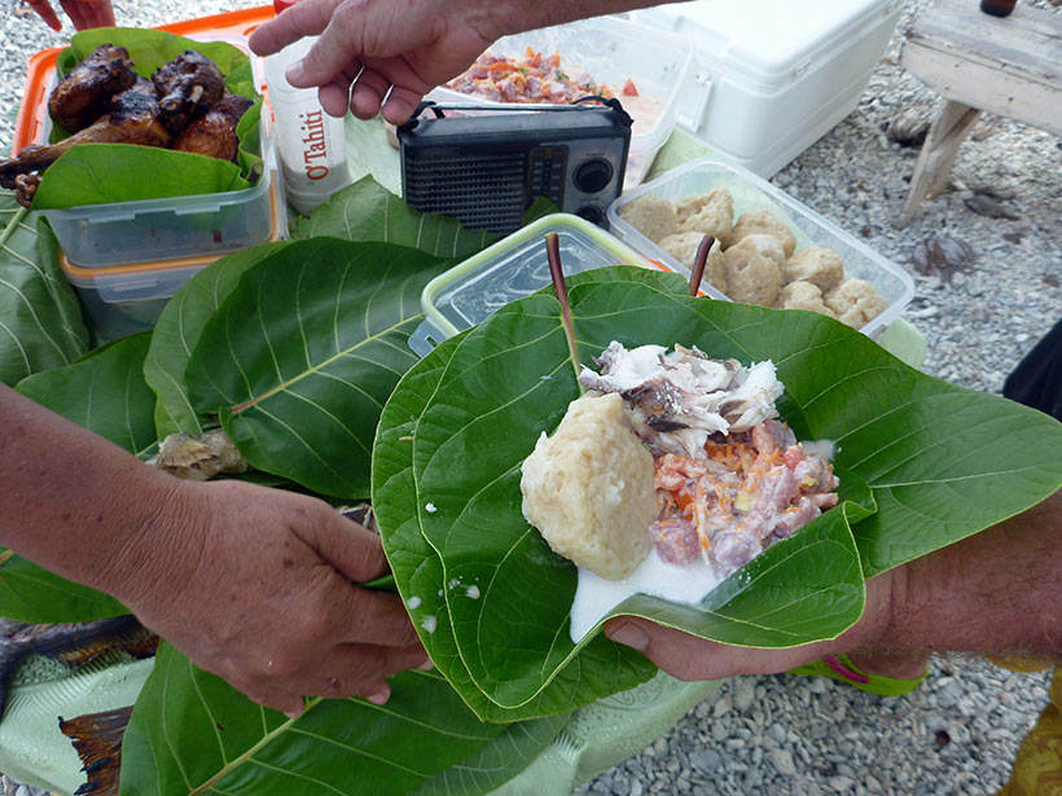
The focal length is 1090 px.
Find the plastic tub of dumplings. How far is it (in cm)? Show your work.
Pixel: (781, 211)
Edges: (636, 188), (913, 281)
Size in the image = sqrt((913 - 636)**2 + (281 - 188)**2) = 292 px
True size ~ 25.1 cm
Distance from the camera = focal length * true size / size in the image = 1090 * 25.1 / 292 = 93.7 cm
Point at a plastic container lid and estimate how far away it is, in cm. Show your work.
Pixel: (513, 275)
Edges: (409, 339), (611, 236)
Size in the image = sqrt((611 - 409)**2 + (339 - 236)**2) = 227 px
True size ~ 14.9 cm
Distance from the camera = focal length * true size / size in the image = 1090 * 14.9 / 227 = 71.5 cm
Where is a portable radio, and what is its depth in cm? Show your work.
Pixel: (514, 159)
Edges: (403, 167), (626, 152)
Size in the image = sqrt((626 - 403)**2 + (167 - 152)**2) = 224 px
True size ~ 16.5 cm
Distance from the camera = focal length * true size / size in the image = 1090 * 16.5 / 224 = 80.3 cm
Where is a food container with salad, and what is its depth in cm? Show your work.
Pixel: (586, 74)
Edges: (435, 89), (684, 84)
Size in the image = sqrt((684 - 435)**2 + (89 - 84)**2) = 249 px
True size ~ 25.4 cm
Distance from the camera = focal length * true size / size in the image = 1090 * 25.4 / 249 = 111.2 cm
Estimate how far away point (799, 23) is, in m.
1.311
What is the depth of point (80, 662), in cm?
66.7
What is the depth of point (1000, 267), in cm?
144.0
